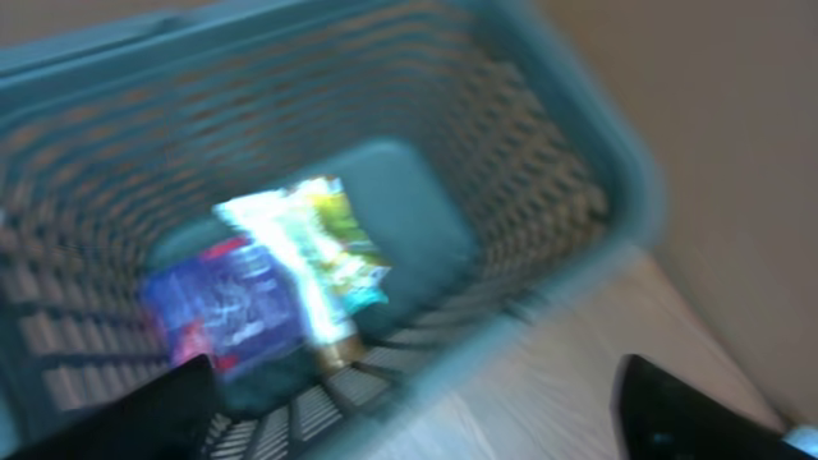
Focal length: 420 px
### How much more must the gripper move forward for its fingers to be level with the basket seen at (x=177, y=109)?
25.3 cm

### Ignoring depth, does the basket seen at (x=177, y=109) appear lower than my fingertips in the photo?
No

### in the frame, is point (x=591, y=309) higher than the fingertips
Yes

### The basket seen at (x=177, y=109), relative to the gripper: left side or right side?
Left

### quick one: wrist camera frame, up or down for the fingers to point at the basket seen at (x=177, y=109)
Up

